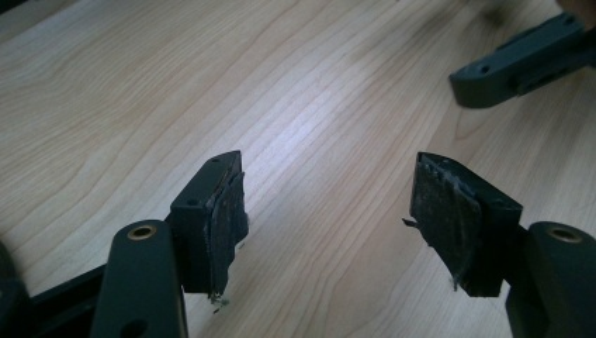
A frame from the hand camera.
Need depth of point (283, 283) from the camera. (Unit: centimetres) It's 12.8 centimetres away.
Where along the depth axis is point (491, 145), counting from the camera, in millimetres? I'd say 170 millimetres.
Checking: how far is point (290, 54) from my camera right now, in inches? Maybe 6.9 inches.
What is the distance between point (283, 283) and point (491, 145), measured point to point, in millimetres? Best guess: 137 millimetres.
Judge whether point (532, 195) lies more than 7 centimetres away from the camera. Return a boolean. true
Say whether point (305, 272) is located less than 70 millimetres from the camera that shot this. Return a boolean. false
